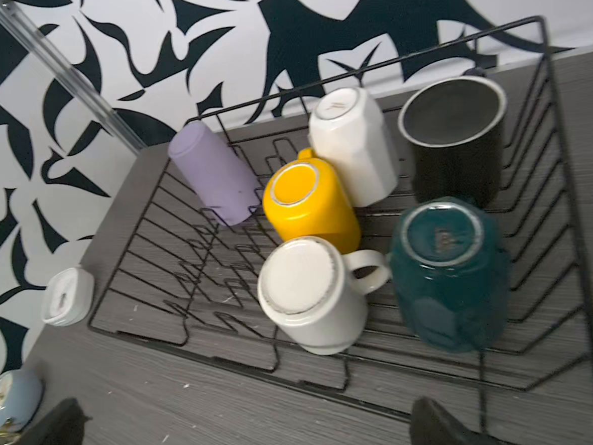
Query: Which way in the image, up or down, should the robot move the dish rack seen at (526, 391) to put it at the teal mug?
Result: Up
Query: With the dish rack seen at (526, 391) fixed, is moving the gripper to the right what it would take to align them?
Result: Yes
